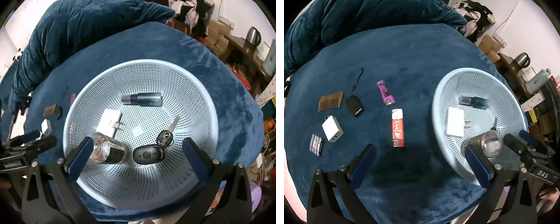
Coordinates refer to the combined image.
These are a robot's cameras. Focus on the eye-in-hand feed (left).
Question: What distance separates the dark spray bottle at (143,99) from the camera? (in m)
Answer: Approximately 0.225 m.

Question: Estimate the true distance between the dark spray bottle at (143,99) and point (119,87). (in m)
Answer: 0.069 m

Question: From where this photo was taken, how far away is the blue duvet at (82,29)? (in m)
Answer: 0.431 m, roughly.

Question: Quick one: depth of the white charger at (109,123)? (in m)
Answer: Its depth is about 0.223 m.

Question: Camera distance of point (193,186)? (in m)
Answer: Its depth is about 0.083 m.

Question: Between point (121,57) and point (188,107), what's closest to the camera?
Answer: Point (188,107) is nearer.

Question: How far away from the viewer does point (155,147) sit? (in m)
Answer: 0.177 m from the camera.

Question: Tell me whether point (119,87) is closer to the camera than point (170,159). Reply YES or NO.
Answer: NO

